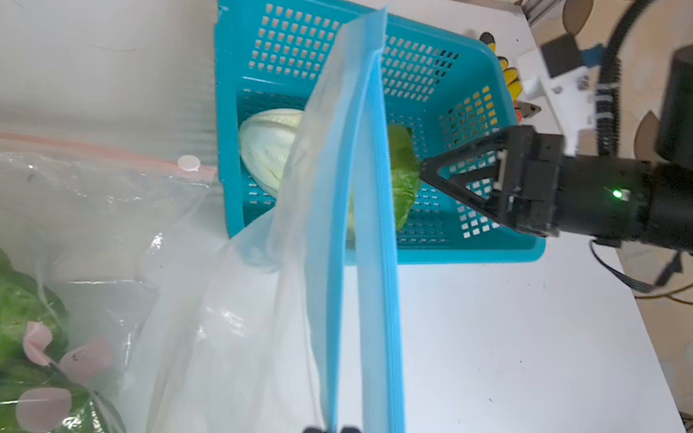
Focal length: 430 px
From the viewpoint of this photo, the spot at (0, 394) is 8.9 in away.
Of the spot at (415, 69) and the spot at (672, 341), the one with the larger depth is the spot at (672, 341).
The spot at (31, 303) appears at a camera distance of 9.5 in.
